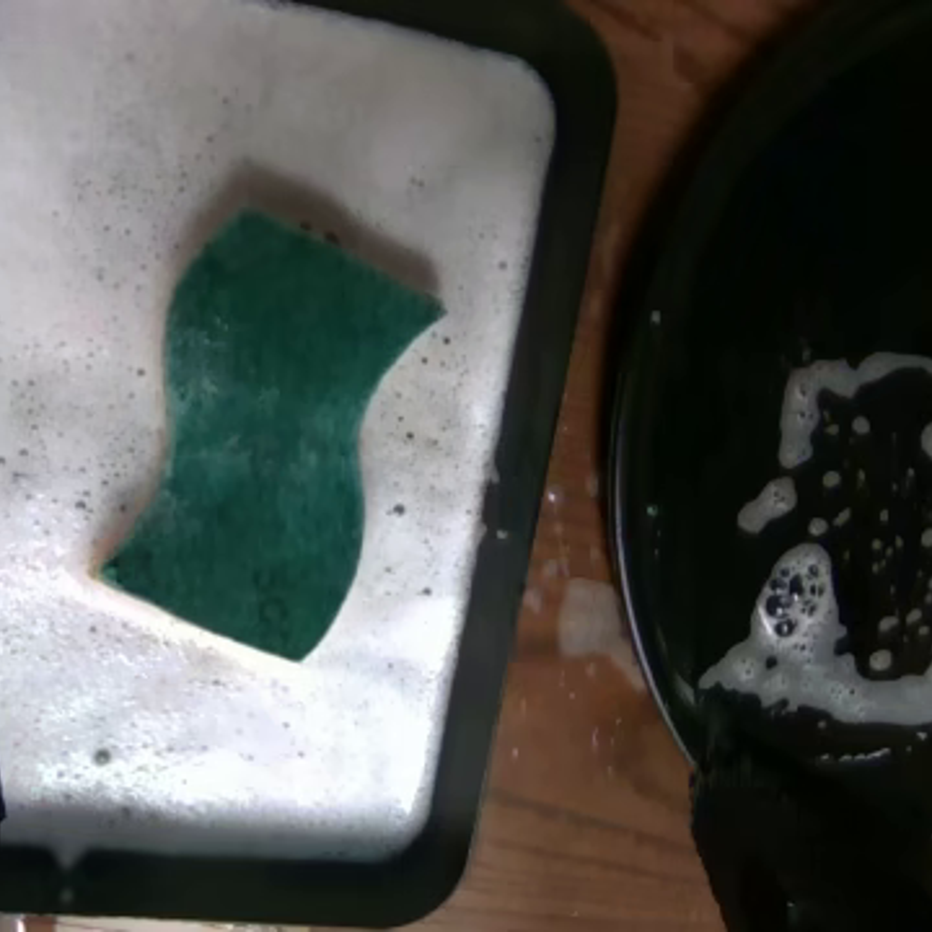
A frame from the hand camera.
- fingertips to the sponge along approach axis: 149 millimetres.
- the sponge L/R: Left.
